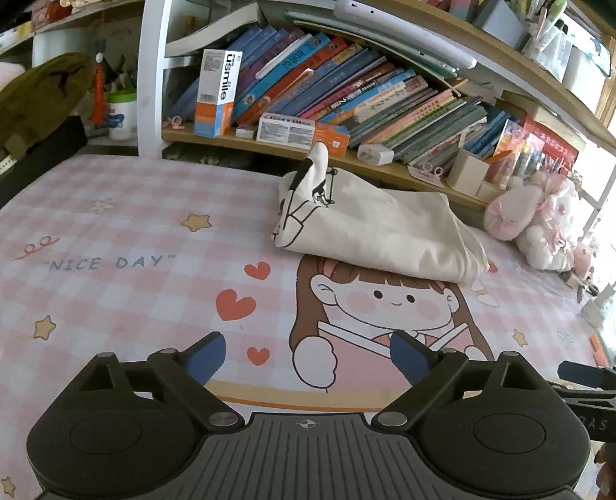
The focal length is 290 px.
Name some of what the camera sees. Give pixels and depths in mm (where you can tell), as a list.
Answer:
- dark bag (34,115)
- pink checked mat (127,239): 262 mm
- cream garment (379,235): 281 mm

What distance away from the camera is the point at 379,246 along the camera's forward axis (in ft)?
0.915

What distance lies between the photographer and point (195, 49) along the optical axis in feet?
1.149

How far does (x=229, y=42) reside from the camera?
39.2 cm

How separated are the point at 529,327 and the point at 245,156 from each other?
20.99 inches

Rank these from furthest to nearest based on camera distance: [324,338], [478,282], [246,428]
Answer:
[478,282] → [324,338] → [246,428]

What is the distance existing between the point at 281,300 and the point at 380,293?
0.327 ft

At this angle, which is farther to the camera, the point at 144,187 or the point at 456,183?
the point at 456,183

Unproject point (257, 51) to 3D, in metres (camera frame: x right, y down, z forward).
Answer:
(-0.084, -0.334, 0.397)

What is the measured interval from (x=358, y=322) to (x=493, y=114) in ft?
1.640

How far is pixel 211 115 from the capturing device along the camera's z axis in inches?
15.43

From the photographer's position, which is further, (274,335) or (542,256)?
(542,256)

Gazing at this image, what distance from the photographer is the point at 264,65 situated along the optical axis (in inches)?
16.00

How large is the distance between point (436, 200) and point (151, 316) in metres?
0.373

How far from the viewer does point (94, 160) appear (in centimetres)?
38.9

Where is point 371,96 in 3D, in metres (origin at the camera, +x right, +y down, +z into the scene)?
(0.104, -0.259, 0.428)

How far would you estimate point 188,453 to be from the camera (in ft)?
0.144

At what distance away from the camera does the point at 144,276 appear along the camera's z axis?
9.08 inches
